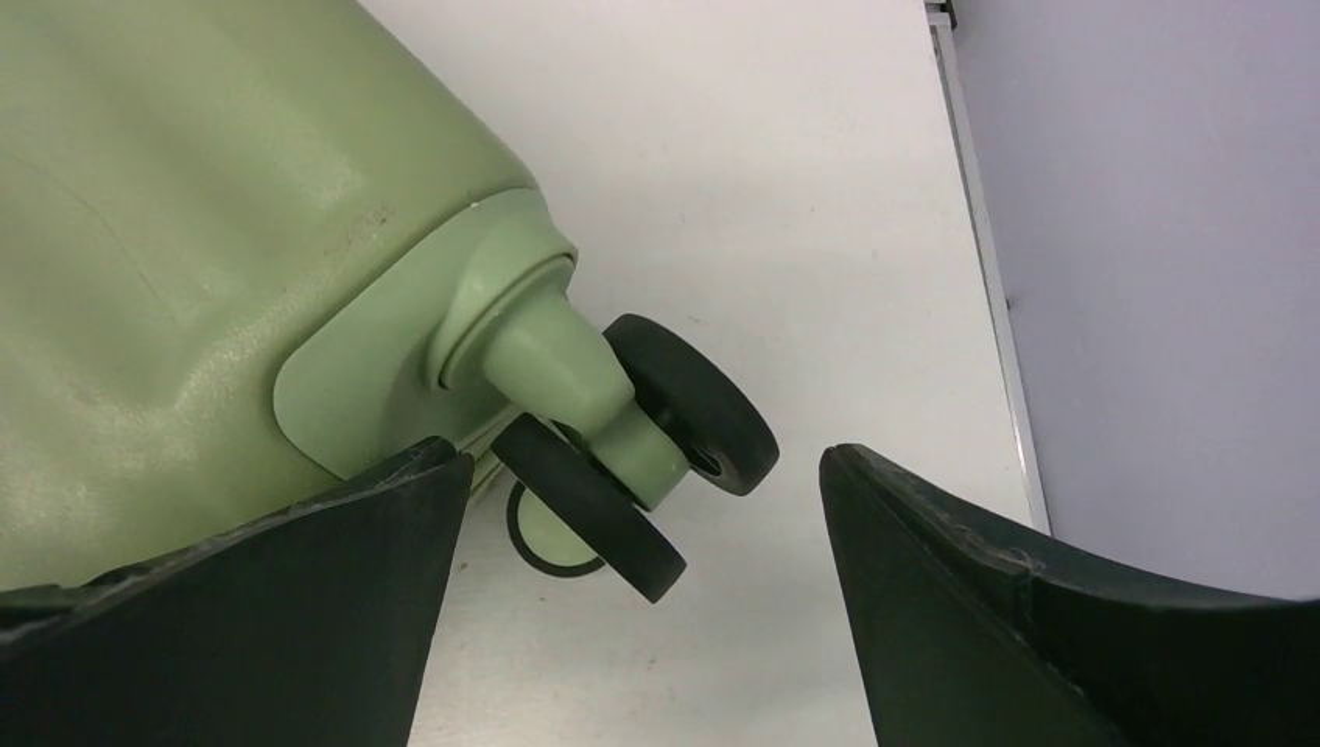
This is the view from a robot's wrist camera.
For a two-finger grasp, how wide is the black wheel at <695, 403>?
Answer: 2 cm wide.
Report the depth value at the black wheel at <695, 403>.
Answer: Maybe 15 cm.
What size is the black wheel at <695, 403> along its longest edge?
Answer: Around 5 cm, longest side.
